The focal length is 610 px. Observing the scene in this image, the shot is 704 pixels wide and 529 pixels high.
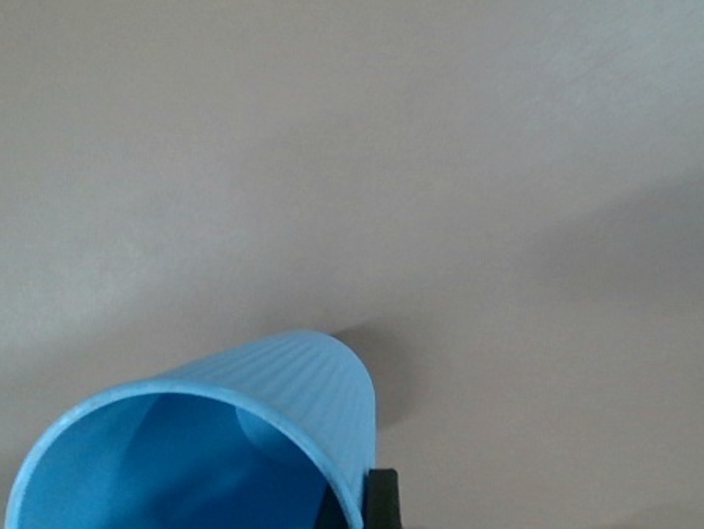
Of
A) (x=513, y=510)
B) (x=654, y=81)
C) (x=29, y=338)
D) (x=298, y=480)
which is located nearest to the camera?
(x=298, y=480)

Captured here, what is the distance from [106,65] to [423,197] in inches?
10.48

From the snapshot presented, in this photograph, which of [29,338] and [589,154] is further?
[29,338]

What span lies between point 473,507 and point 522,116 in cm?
31.1

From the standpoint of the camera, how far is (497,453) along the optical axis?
47.8cm

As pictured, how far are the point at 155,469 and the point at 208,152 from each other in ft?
1.103

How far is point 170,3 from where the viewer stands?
477 mm

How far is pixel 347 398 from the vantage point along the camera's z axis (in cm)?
17.7

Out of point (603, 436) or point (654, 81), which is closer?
point (654, 81)

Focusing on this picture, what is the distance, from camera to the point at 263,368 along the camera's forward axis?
160 mm

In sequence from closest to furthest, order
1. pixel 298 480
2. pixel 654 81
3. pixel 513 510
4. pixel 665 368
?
pixel 298 480
pixel 654 81
pixel 665 368
pixel 513 510

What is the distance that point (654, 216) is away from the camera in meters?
0.426

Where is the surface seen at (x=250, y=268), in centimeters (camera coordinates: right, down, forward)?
(-7.9, 0.3, 49.5)

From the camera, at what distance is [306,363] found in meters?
0.186

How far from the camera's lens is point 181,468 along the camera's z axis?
202mm

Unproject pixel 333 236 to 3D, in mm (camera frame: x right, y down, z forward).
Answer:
(-14, -21, 477)

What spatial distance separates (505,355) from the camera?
0.464 meters

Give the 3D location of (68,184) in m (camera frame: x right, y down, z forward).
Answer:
(-0.227, -0.064, 0.514)

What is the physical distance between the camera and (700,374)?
435mm

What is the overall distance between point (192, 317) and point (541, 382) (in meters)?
0.285

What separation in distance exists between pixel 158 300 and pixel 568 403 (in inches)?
13.32

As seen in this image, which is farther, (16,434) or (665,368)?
(16,434)

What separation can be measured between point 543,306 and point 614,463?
138mm
